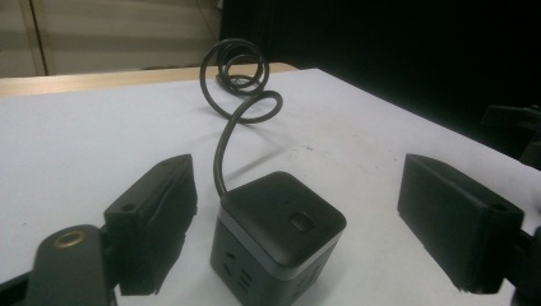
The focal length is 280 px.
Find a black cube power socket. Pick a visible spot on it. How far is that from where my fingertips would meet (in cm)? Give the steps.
Where the fingertips would meet: at (294, 171), depth ≈ 11.4 cm
Black cube power socket: at (281, 226), depth ≈ 14.9 cm
Ahead = object depth − fingertip depth = 14.9 − 11.4 = 3.5 cm
Right of the fingertips ≈ -0.4 cm
Down from the fingertips ≈ 3.2 cm
Distance = √(ahead² + right² + down²) = √(3.5² + (-0.4)² + 3.2²) = 4.8 cm
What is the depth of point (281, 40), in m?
1.151
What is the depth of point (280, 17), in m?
1.141
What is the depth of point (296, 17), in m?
1.060
